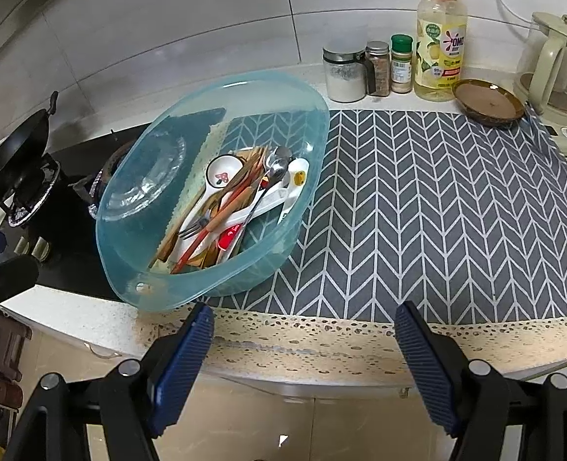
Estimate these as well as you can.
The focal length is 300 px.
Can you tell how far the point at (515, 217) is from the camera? Its depth is about 0.307m.
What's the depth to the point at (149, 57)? The point at (149, 57) sits about 0.555m away.
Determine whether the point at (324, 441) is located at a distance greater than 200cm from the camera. No
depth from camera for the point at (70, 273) It's 0.413m away.
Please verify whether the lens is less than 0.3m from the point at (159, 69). No
